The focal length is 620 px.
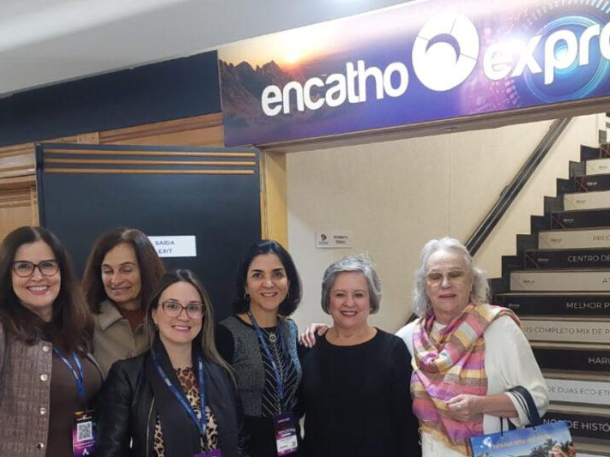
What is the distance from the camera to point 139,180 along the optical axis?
9.69ft

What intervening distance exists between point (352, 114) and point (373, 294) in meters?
1.26

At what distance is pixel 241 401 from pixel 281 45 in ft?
6.79

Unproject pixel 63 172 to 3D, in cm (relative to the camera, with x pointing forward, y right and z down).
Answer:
(276, -107, -25)

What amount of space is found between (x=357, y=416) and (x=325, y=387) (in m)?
0.16

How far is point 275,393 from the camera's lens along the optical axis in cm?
233

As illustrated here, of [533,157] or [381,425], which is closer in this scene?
[381,425]

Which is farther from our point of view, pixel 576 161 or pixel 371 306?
pixel 576 161

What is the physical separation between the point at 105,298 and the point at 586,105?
7.25ft

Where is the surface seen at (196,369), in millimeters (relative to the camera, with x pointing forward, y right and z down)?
(2120, -369, 480)

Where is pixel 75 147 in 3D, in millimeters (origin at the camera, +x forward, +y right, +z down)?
(2793, -1032, -363)

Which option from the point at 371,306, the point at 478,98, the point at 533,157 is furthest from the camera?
the point at 533,157

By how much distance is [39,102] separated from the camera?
4622 millimetres

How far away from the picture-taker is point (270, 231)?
3827 mm

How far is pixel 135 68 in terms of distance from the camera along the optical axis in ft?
13.5

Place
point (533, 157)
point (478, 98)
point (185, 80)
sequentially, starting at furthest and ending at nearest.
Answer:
point (533, 157) → point (185, 80) → point (478, 98)

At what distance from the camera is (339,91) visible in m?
3.34

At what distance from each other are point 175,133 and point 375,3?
5.23 feet

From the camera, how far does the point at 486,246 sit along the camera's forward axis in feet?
17.7

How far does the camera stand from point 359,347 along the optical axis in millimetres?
2345

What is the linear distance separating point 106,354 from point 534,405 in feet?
5.00

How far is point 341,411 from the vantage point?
2.29 meters

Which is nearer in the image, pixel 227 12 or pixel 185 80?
pixel 227 12
